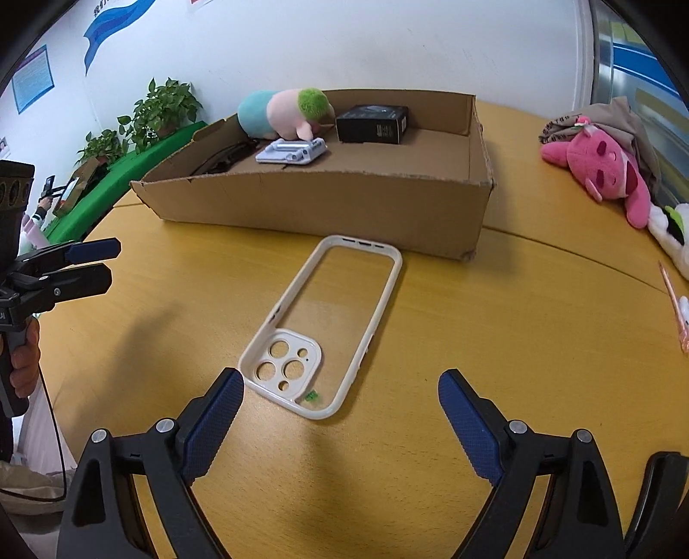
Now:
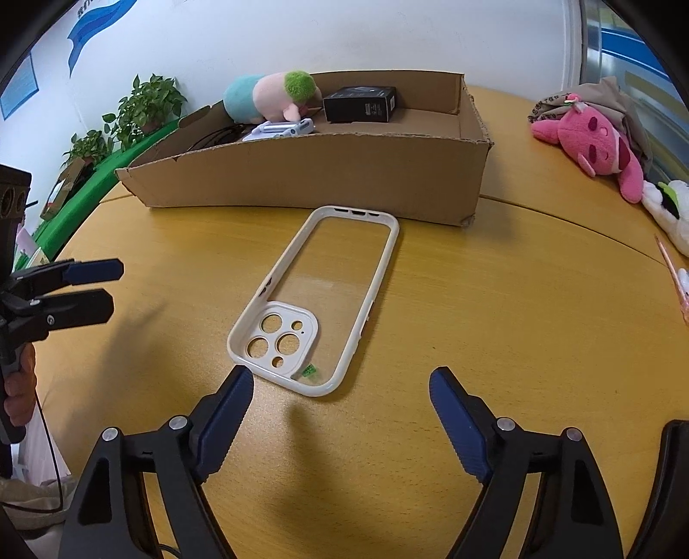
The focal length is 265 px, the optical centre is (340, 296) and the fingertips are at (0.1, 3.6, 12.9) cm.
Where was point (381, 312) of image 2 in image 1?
[380, 343]
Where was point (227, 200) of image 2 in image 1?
[239, 221]
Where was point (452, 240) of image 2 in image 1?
[452, 274]
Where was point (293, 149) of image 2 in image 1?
[304, 183]
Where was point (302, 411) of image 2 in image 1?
[303, 430]
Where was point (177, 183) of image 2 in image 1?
[190, 201]
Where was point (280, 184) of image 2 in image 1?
[291, 213]
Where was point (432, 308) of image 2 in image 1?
[427, 342]
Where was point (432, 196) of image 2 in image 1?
[434, 232]
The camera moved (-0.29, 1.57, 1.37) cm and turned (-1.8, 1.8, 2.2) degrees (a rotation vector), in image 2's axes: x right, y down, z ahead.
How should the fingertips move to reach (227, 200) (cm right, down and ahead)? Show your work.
Match in image 1: (239, 221)
Lens distortion: too large to triangulate
Depth by eye ≈ 24.3 cm
Right of the camera ≈ -11.7 cm
Down from the camera ≈ -10.0 cm
Offset = (right, down, depth) - fingertips = (-11.7, -10.0, 24.3) - (0.1, 3.6, 12.9) = (-11.8, -13.6, 11.4) cm
Would closing now pinch that exact spot? no
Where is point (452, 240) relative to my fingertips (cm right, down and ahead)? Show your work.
Match in image 1: (452, 274)
Lens distortion: too large to triangulate
Depth by eye ≈ 18.5 cm
Right of the camera ≈ 8.5 cm
Down from the camera ≈ -4.2 cm
Offset = (right, down, depth) - fingertips = (8.5, -4.2, 18.5) - (0.1, 3.6, 12.9) = (8.4, -7.8, 5.6) cm
Would closing now pinch that exact spot? no
